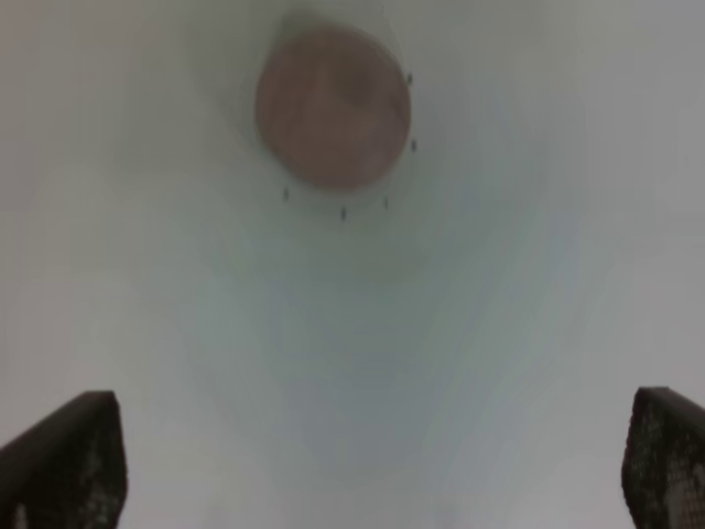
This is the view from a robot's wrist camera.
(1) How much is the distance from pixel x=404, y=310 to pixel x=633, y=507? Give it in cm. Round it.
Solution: 19 cm
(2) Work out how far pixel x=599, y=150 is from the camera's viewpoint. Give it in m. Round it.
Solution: 0.31 m
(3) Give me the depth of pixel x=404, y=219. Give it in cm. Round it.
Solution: 31 cm
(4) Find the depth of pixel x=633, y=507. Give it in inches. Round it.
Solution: 5 in
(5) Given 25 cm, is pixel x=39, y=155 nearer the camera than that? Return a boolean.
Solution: false
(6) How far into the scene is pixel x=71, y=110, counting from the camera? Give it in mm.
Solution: 314 mm
